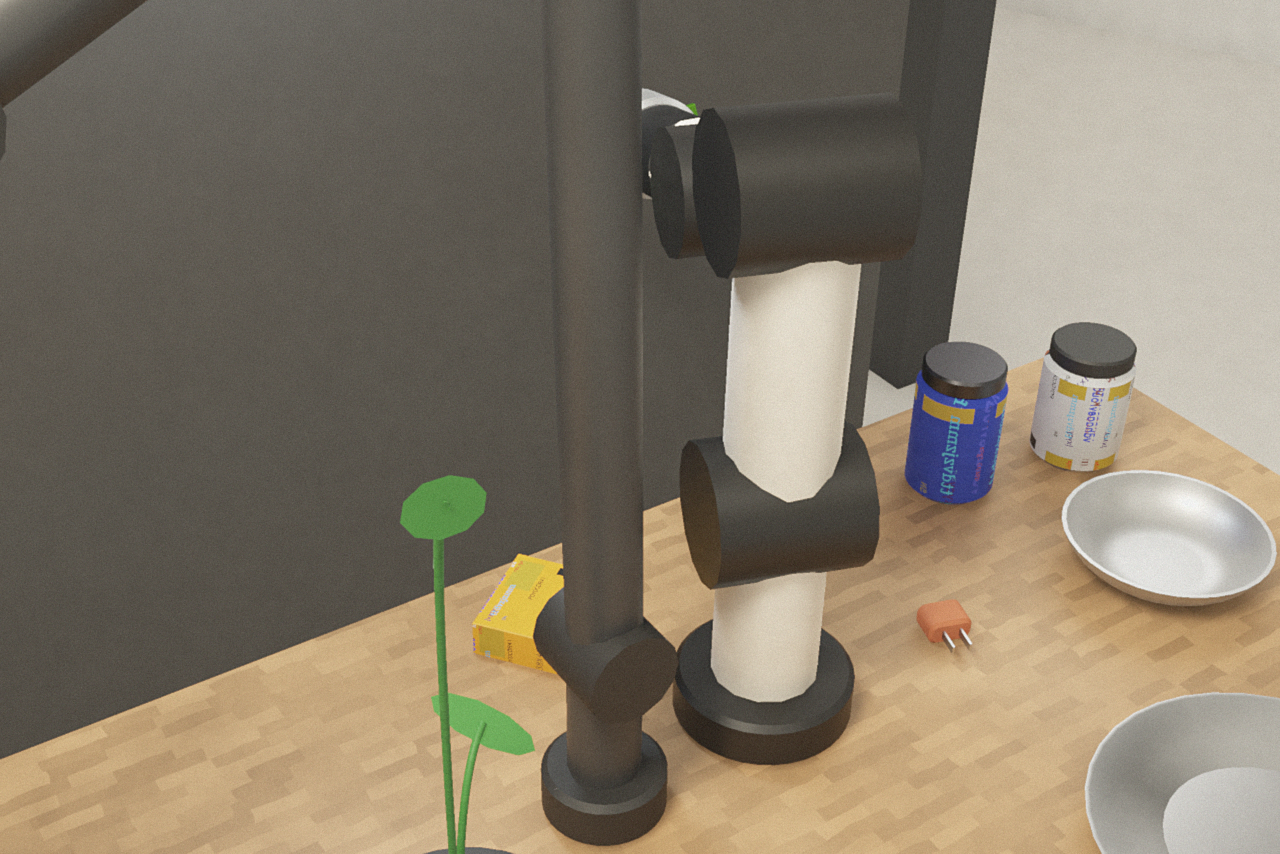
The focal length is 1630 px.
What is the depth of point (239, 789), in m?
1.016
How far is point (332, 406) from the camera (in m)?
1.383
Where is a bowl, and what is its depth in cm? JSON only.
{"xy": [1168, 537], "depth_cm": 123.7}
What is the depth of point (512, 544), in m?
1.583
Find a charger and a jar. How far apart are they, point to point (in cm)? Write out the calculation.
Charger: at (945, 623), depth ≈ 113.0 cm
Jar: at (956, 422), depth ≈ 122.5 cm
Difference in the image plane ≈ 14.2 cm
Depth difference = 122.5 − 113.0 = 9.5 cm
Distance = √(difference in the image plane² + depth difference²) = √(14.2² + 9.5²) = 17.1 cm
